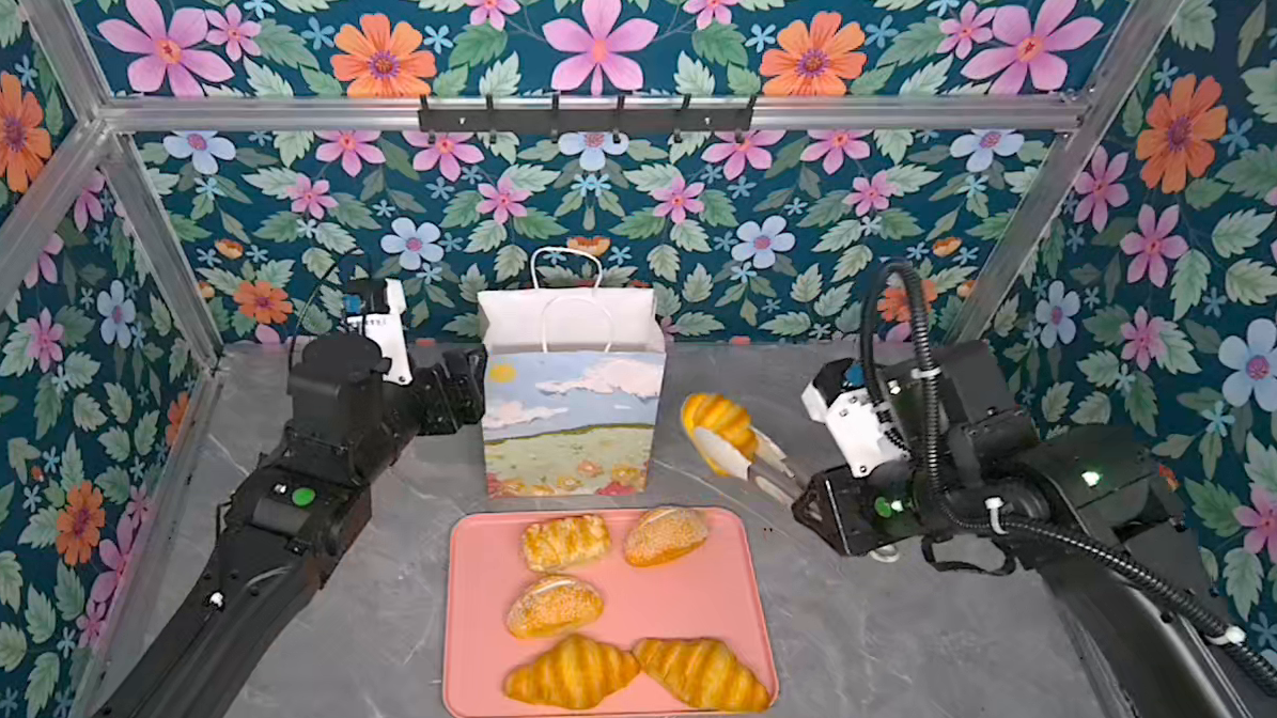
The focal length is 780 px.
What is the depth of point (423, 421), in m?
0.680
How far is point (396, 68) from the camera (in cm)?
92.1
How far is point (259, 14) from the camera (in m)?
0.868
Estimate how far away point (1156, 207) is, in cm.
87.4
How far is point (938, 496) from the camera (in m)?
0.522
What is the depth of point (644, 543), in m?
0.963
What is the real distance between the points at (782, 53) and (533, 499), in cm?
62.5
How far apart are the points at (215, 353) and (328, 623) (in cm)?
53.3
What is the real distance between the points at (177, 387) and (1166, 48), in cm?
134.5
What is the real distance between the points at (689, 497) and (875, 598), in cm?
25.9
